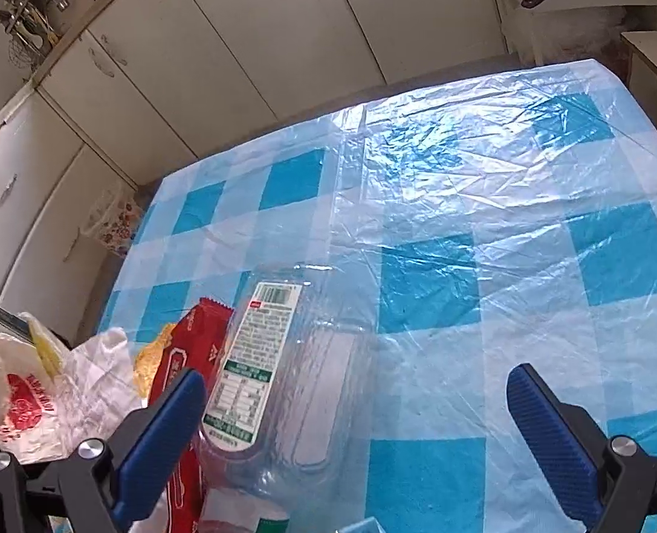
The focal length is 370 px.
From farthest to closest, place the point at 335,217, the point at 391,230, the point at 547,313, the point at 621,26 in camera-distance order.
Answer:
the point at 621,26
the point at 335,217
the point at 391,230
the point at 547,313

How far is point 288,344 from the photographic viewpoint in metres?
0.152

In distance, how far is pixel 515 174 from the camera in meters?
0.208

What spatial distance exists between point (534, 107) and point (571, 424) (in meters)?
0.244

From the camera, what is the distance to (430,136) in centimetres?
26.2

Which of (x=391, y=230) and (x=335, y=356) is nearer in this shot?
(x=335, y=356)

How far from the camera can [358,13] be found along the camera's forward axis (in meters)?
0.805

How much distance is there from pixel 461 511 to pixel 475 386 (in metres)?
0.060

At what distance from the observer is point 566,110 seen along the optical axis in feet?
0.700

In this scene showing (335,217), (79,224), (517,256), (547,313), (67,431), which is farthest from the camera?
(79,224)

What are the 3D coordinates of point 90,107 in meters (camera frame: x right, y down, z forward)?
(-0.881, -0.578, 1.069)

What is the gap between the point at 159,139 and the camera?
120.7 centimetres

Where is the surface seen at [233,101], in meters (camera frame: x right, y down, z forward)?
(-0.309, -0.525, 1.079)

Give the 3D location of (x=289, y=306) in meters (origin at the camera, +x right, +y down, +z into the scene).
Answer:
(-0.016, 0.017, 0.157)

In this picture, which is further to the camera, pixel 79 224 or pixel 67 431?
pixel 79 224

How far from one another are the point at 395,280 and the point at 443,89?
0.623 feet

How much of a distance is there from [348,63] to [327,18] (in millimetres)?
151

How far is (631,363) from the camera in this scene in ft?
0.402

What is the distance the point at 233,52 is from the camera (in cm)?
92.9

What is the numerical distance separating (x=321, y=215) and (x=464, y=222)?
0.342ft

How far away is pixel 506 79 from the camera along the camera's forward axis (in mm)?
258

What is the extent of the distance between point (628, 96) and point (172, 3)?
108.3 centimetres

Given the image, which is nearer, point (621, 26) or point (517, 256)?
point (517, 256)
